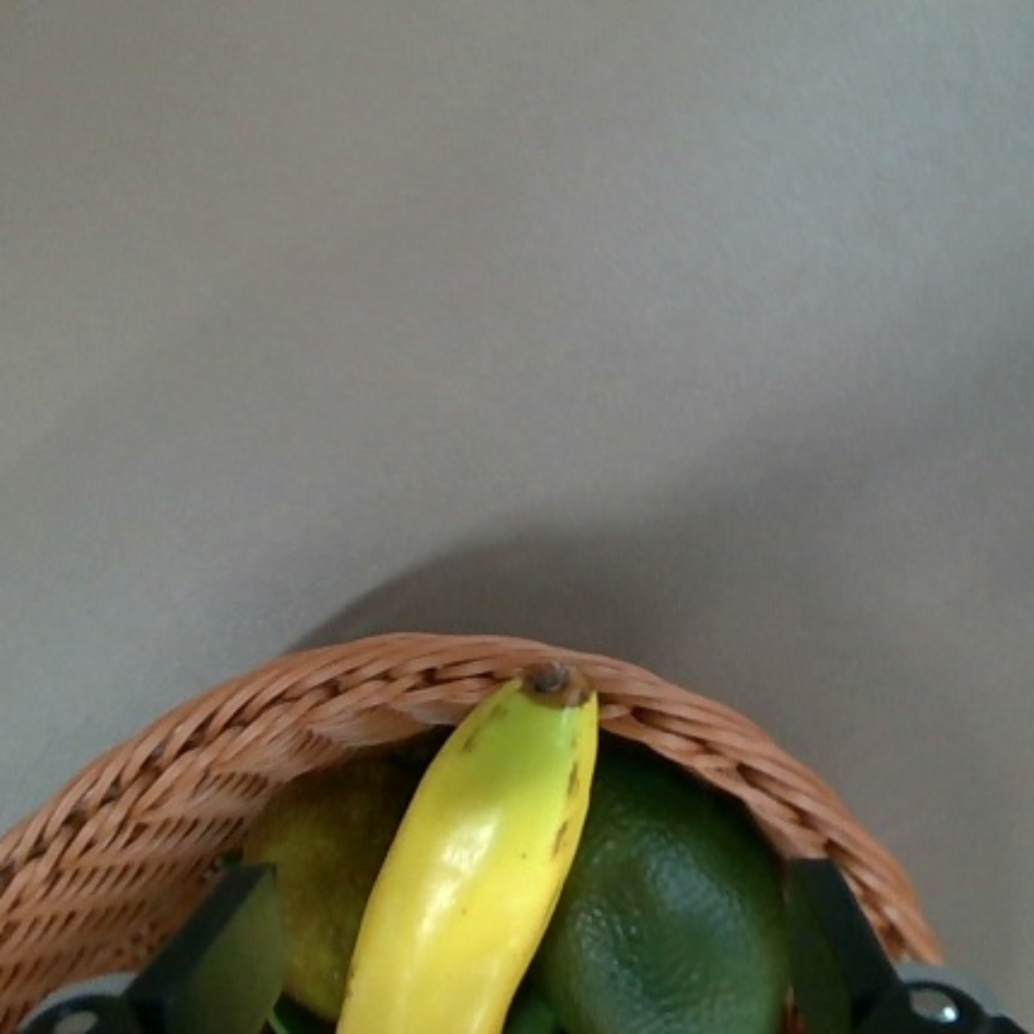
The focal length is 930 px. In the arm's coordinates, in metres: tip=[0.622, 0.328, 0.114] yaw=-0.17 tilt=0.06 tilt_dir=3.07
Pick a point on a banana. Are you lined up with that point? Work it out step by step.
Banana: pixel (484, 842)
Where the gripper would land: (544, 837)
Error right in the image ≈ -0.012 m
Error up in the image ≈ -0.001 m
Image right, in the arm's axes = (cos(yaw), sin(yaw)) = (cos(-0.17), sin(-0.17)) = (0.986, -0.169)
Image up, in the arm's axes = (-sin(yaw), cos(yaw)) = (0.169, 0.986)
Move = error right × image right + error up × image up = -0.012 × (0.986, -0.169) + (-0.001) × (0.169, 0.986) = (-0.012, 0.001) m
Target = tip + move = (0.622, 0.328) + (-0.012, 0.001) = (0.610, 0.329) m
Distance to move = √((-0.012)² + 0.001²) = 0.012 m
Lined up (within 0.02 m)? 0.012 < 0.02, so yes
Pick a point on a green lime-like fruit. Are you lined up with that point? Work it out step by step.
Green lime-like fruit: pixel (662, 960)
Where the gripper would land: (544, 837)
Error right in the image ≈ 0.024 m
Error up in the image ≈ -0.039 m
Image right, in the arm's axes = (cos(yaw), sin(yaw)) = (cos(-0.17), sin(-0.17)) = (0.986, -0.169)
Image up, in the arm's axes = (-sin(yaw), cos(yaw)) = (0.169, 0.986)
Move = error right × image right + error up × image up = 0.024 × (0.986, -0.169) + (-0.039) × (0.169, 0.986) = (0.017, -0.043) m
Target = tip + move = (0.622, 0.328) + (0.017, -0.043) = (0.639, 0.285) m
Distance to move = √(0.017² + (-0.043)²) = 0.046 m
Lined up (within 0.02 m)? 0.046 ≥ 0.02, so no
